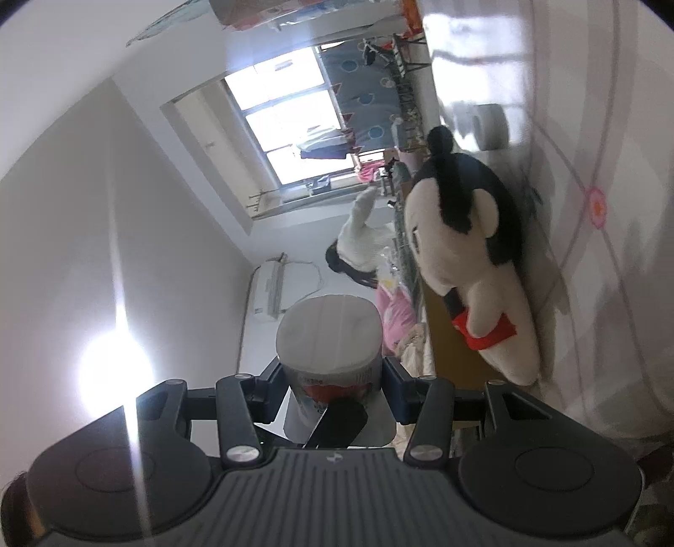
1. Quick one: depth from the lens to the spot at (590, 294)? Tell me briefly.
Approximately 11.6 centimetres.
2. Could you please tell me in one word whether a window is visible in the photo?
Yes
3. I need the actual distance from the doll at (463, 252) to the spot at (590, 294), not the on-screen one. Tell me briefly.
Around 10.2 centimetres.
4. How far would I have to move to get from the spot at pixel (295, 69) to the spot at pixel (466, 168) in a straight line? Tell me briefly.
Straight line: 393.2 centimetres.
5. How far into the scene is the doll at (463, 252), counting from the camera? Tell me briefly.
Roughly 20.9 centimetres from the viewpoint.
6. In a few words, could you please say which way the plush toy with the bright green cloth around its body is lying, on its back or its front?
The cloth is red, not green.
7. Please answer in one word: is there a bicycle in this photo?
No
